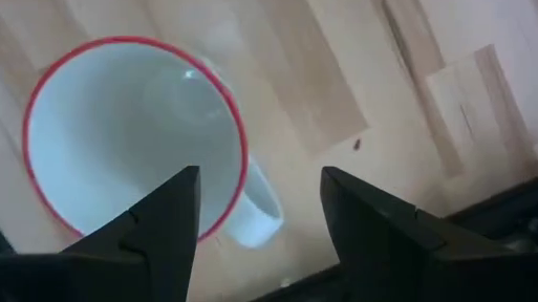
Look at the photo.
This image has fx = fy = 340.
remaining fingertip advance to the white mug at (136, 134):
0.094 meters
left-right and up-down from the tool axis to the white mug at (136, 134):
Left: 0.072 meters, down: 0.022 meters
